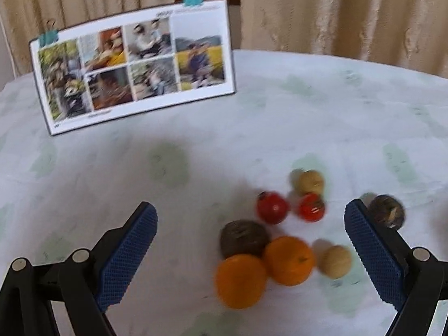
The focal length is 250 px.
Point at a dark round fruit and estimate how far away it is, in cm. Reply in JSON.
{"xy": [243, 236], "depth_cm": 18.1}
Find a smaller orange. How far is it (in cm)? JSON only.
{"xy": [290, 260], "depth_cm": 15.7}
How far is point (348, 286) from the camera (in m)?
0.17
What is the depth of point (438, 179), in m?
0.25
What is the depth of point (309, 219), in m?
0.20
